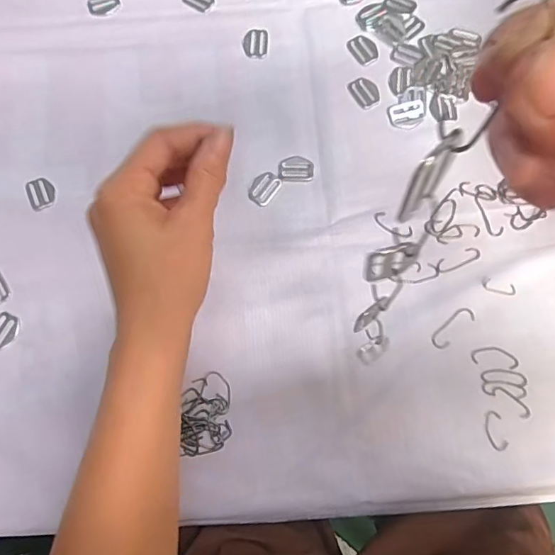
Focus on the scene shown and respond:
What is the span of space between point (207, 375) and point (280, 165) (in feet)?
0.686

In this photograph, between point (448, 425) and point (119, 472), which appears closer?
point (119, 472)

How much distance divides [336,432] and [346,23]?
0.408 m

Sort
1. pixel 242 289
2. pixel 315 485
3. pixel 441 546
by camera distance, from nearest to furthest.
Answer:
1. pixel 315 485
2. pixel 242 289
3. pixel 441 546

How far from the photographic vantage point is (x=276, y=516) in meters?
0.375

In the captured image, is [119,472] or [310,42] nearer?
[119,472]

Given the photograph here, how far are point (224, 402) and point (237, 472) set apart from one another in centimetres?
5.8

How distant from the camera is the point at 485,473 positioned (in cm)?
37.7

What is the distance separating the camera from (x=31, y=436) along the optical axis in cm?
39.2

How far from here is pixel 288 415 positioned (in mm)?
395

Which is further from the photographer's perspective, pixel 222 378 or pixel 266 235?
pixel 266 235

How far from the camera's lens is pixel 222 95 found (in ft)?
1.636

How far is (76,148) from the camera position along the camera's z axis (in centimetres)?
48.0

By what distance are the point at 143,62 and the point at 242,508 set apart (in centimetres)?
43.4

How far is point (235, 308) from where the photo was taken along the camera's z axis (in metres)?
0.423

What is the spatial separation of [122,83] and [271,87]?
147mm

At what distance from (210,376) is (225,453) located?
6.5 cm

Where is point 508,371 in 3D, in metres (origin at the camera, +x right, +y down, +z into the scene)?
(0.196, 0.081, 0.406)

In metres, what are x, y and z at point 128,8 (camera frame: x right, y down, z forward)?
(-0.154, -0.273, 0.532)

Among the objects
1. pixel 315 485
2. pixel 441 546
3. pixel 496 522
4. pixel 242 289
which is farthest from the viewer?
pixel 496 522

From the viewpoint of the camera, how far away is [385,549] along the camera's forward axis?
46.4cm

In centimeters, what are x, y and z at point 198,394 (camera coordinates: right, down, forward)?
(-6.7, 10.0, 39.8)

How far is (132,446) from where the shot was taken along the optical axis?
0.226 m
